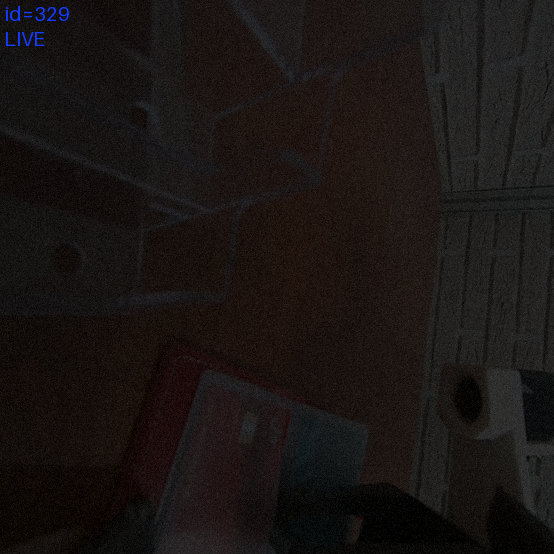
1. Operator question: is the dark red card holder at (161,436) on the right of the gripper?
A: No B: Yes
A
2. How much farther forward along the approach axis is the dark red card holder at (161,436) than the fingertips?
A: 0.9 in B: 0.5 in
B
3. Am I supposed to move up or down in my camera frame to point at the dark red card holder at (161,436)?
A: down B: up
B
